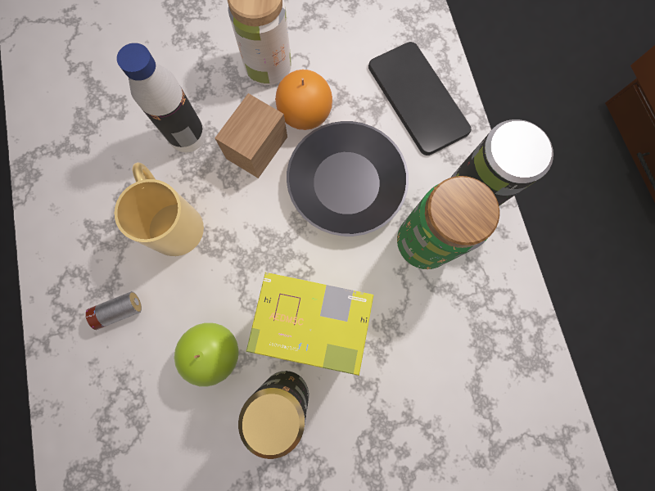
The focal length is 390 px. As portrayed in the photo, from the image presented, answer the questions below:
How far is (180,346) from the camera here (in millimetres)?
396

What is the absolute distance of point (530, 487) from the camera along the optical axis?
42.5 cm

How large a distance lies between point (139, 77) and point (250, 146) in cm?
12.5

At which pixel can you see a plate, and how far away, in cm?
(347,178), 48.9 cm

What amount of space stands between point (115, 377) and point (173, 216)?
0.194 metres

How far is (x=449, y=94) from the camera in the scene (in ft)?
1.681

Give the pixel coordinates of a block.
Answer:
(252, 135)

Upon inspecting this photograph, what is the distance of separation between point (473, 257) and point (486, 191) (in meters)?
0.145

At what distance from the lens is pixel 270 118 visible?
44.7cm

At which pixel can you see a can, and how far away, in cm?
(509, 159), 37.1 cm

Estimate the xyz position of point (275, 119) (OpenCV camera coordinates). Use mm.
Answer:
(-59, -144, 447)

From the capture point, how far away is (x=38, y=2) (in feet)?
1.760

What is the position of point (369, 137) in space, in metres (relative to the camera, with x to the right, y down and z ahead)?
(0.052, -0.135, 0.487)

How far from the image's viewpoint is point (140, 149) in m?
0.495

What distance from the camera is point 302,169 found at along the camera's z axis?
480 mm

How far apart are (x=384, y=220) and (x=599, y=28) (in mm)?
1494

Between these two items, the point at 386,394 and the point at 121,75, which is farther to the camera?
the point at 121,75

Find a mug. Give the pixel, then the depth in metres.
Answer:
(157, 214), 0.474 metres

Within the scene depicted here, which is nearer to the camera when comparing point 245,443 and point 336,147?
point 245,443

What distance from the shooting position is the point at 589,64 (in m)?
1.360

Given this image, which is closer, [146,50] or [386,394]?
[146,50]
